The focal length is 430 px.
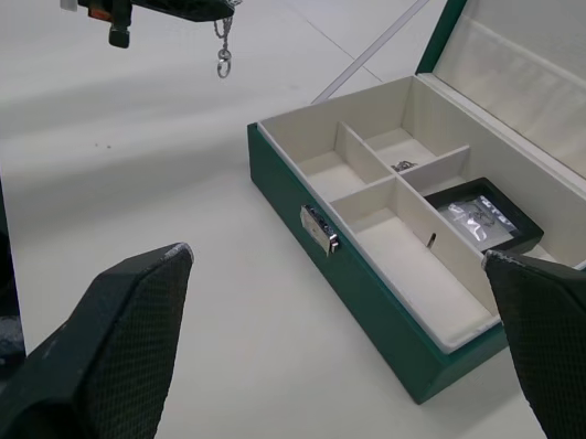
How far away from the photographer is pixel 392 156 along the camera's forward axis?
394 mm

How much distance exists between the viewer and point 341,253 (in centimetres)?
26.8

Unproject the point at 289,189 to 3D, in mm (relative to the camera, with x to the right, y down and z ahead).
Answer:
(-2, -21, 310)

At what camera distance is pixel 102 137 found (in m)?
0.41

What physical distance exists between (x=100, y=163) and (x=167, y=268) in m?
0.34

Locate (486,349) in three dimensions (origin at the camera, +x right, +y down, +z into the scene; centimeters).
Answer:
(10.8, 7.2, 23.4)

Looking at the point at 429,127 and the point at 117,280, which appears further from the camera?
the point at 429,127

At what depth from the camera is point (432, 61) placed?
38.4 centimetres

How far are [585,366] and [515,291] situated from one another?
0.03m

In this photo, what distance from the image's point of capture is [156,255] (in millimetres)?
90

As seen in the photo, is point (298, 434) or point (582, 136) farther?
point (582, 136)

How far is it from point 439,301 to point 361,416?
0.10m

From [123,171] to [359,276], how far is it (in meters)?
0.24

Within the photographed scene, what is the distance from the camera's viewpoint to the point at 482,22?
0.34 m

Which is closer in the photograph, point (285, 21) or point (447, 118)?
point (447, 118)

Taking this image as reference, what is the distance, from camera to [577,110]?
292 millimetres

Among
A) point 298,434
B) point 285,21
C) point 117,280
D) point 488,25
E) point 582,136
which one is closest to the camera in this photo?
point 117,280

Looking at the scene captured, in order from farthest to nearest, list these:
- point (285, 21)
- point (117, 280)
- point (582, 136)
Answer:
point (285, 21), point (582, 136), point (117, 280)

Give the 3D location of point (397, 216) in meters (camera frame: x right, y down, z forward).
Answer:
(0.084, -0.002, 0.342)

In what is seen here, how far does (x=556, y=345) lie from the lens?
74 mm

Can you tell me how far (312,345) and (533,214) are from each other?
7.69 inches

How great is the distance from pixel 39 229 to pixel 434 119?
0.34 meters

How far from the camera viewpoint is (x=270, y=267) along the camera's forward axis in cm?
31.3
